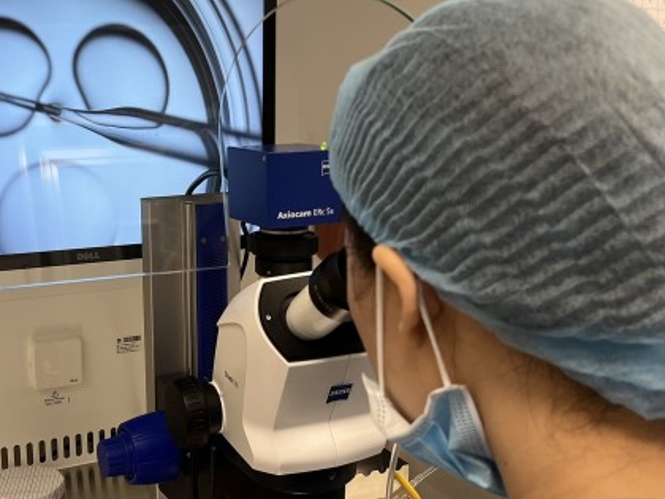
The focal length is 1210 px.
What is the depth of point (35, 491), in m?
1.246
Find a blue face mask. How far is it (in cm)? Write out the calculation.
Pixel: (437, 420)
Edge pixels: (376, 266), (499, 495)
Size in the image = √((499 - 376)² + (495 - 266)²) = 260 px
True size ≈ 17.8 cm
Depth = focal length × true size / size in the image = 1210 × 17.8 / 260 = 82.8 cm
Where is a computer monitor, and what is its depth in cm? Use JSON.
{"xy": [32, 105], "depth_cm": 114.7}
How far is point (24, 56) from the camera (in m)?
1.130
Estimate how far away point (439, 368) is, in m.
0.800
